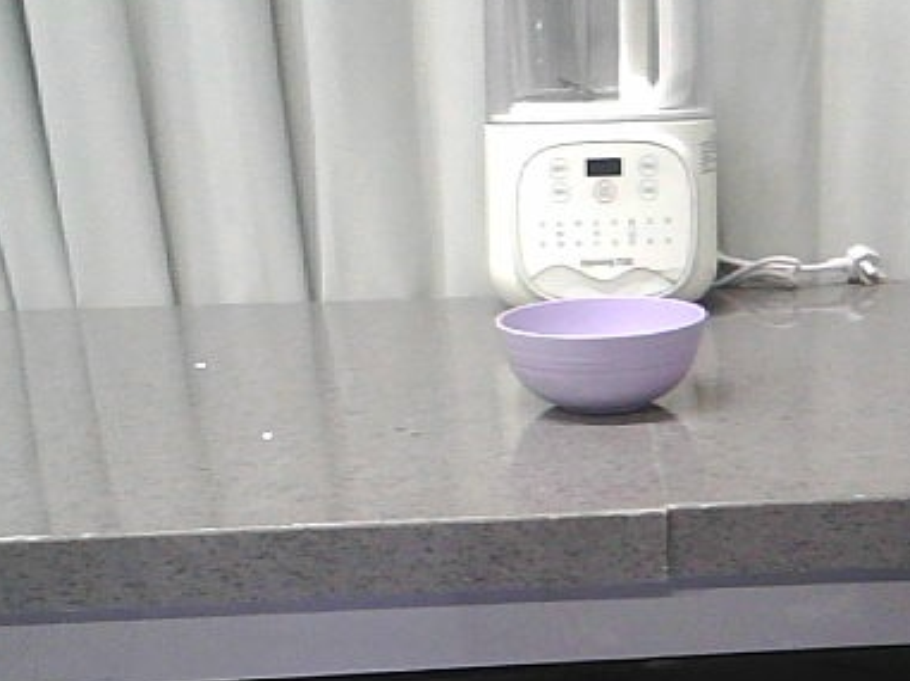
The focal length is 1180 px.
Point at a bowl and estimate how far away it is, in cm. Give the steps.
Position in the image: (591, 354)
Edges: (507, 354), (693, 354)
Apparent span = 693 - 507 = 186 px
Physical span ~ 11.5 cm
Distance = focal length * physical span / apparent span = 1180 * 11.5 / 186 = 73.0 cm
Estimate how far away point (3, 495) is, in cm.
63.6
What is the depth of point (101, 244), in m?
1.154
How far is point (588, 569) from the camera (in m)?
0.591
